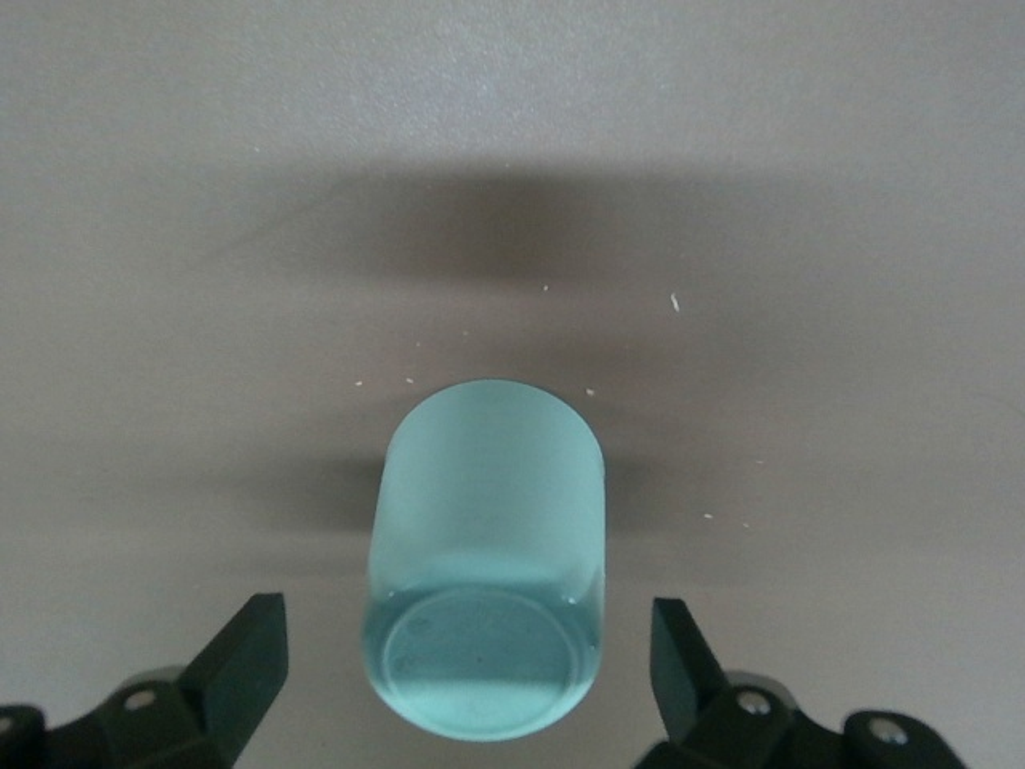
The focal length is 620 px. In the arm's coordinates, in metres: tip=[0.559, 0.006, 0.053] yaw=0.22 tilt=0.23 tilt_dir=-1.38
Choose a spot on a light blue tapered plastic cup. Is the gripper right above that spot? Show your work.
Light blue tapered plastic cup: at (482, 625)
Spot straight below the gripper: (475, 612)
Offset right in the picture ≈ 0.003 m
Offset up in the picture ≈ 0.016 m, after correcting for the viewing angle (in raw pixels, the point is below the landing spot)
Picture right, in the arm's axes = (cos(yaw), sin(yaw)) = (cos(0.22), sin(0.22)) = (0.976, 0.218)
Picture up, in the arm's axes = (-sin(yaw), cos(yaw)) = (-0.218, 0.976)
Move = offset right × picture right + offset up × picture up = 0.003 × (0.976, 0.218) + 0.016 × (-0.218, 0.976) = (-0.001, 0.016) m
Goal = tip + move = (0.559, 0.006) + (-0.001, 0.016) = (0.558, 0.022) m
Length of the move = √((-0.001)² + 0.016²) = 0.016 m
Lined up (within 0.02 m)? 0.016 < 0.02, so yes
